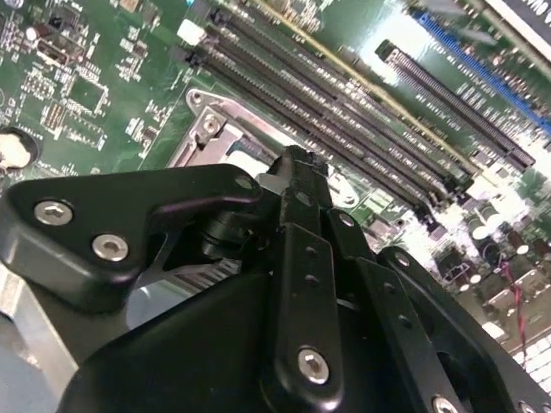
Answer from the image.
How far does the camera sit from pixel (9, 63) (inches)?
Roughly 7.2 inches.
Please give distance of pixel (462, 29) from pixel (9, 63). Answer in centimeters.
Roughly 19.5 centimeters.
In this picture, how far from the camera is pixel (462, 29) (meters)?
Roughly 0.128 meters.
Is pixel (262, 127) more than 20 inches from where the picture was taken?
No.
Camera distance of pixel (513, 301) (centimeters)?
Roughly 22.4 centimeters.
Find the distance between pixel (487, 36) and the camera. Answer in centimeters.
Roughly 11.3 centimeters.
